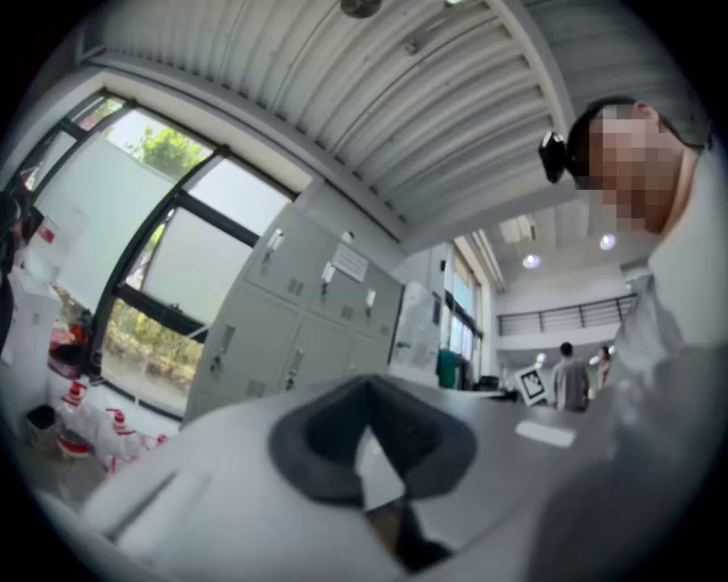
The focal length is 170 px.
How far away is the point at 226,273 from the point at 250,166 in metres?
1.11

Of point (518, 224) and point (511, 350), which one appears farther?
point (511, 350)

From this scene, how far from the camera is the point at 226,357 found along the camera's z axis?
50.5 cm

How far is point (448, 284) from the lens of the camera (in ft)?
11.29

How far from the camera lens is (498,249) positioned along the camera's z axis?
4677mm

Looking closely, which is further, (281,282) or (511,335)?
(511,335)

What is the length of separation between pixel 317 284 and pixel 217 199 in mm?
1322

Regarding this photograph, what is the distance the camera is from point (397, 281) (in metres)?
1.20

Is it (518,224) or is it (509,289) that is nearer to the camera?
(518,224)

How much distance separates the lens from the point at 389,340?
1.05 meters

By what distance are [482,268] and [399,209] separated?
15.505ft

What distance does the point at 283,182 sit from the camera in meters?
1.46

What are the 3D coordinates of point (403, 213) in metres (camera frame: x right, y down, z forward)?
(0.442, -0.920, 1.887)

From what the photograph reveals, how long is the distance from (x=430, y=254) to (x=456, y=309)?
1800 mm

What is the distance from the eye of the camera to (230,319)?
0.54 meters

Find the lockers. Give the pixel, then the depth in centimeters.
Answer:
(303,306), 74.0 centimeters

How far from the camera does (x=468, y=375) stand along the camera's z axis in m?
2.24

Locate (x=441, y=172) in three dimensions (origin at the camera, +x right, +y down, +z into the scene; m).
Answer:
(0.711, -1.114, 1.333)
